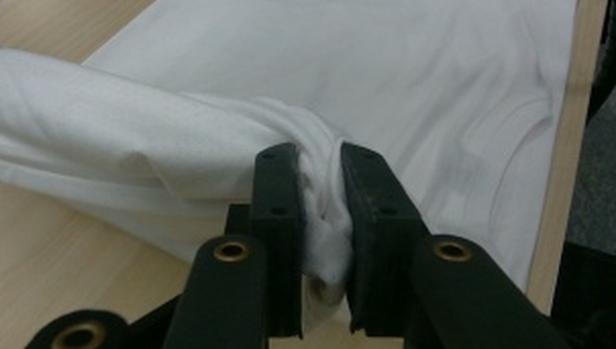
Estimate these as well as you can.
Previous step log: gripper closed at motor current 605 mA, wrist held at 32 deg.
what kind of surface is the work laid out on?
light wood-look tabletop

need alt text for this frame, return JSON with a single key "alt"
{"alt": "Black two-finger gripper pinching a fold of white cloth"}

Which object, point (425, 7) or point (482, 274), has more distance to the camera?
Point (425, 7).

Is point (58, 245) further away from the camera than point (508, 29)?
No.

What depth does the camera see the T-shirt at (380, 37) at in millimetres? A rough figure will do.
Roughly 327 mm.

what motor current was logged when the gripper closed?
605 mA

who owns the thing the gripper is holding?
Can't tell who owns it from the photo.

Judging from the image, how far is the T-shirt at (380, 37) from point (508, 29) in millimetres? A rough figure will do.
Roughly 90 mm.

